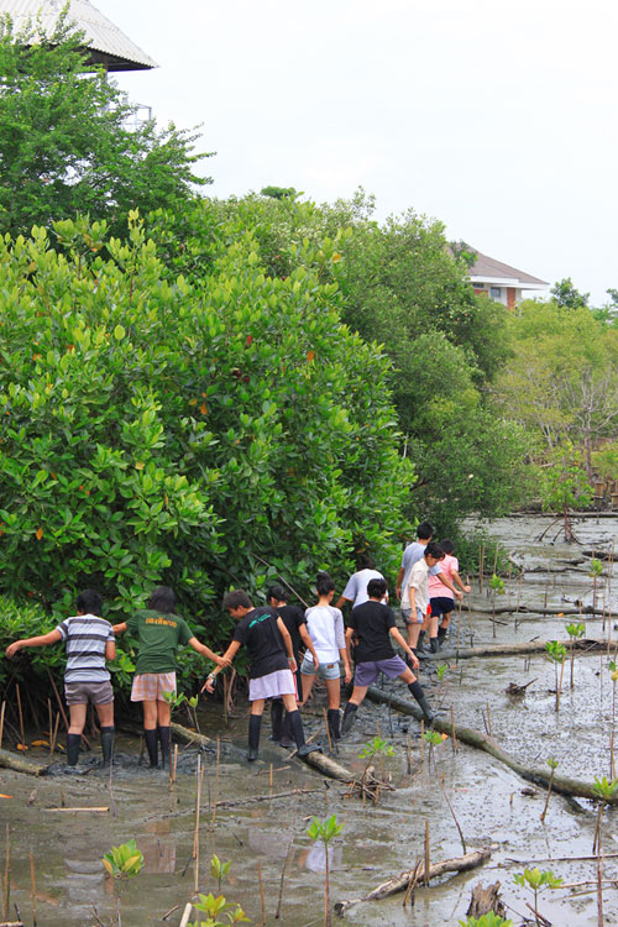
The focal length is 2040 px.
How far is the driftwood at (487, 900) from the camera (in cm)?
1156.2
